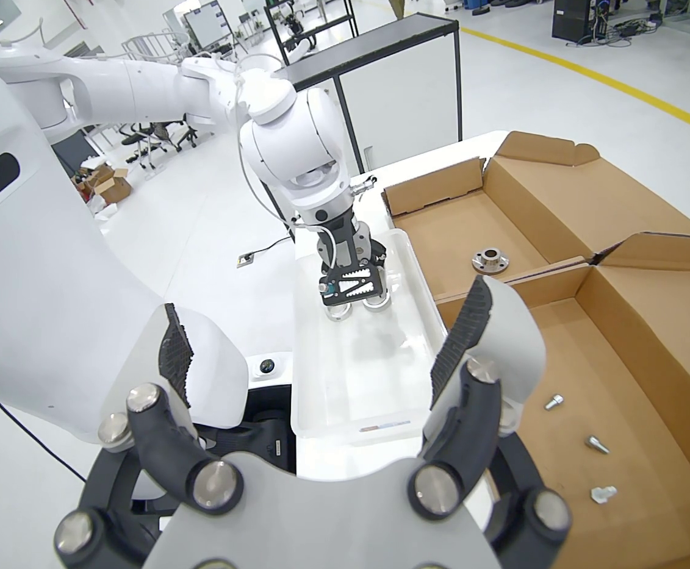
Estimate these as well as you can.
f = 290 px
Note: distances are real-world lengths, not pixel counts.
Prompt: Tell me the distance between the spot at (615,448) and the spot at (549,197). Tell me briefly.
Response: Straight line: 0.382 meters.

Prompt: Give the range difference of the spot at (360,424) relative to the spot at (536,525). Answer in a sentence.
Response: The spot at (360,424) sits 0.271 meters further back.

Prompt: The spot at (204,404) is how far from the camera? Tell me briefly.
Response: About 0.419 meters.

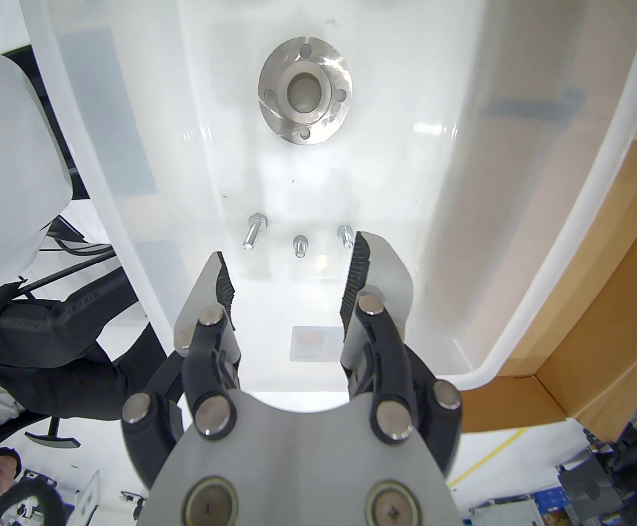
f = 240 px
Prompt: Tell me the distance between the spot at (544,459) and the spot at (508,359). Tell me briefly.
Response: Straight line: 4.280 meters.

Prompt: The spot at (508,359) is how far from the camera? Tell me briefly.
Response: About 0.288 meters.

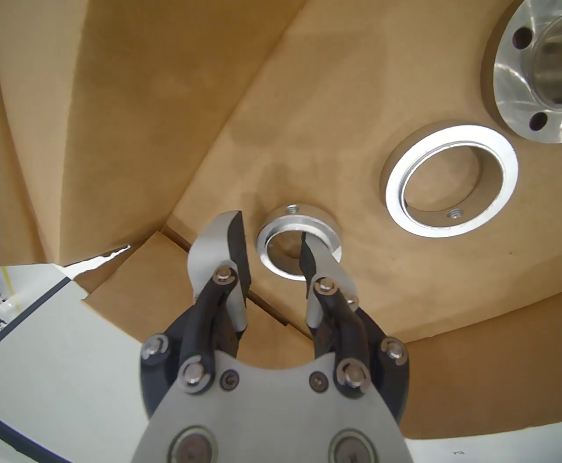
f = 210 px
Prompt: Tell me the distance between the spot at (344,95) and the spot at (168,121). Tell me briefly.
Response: Straight line: 0.073 meters.

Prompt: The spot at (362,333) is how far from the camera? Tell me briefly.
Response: About 0.073 meters.

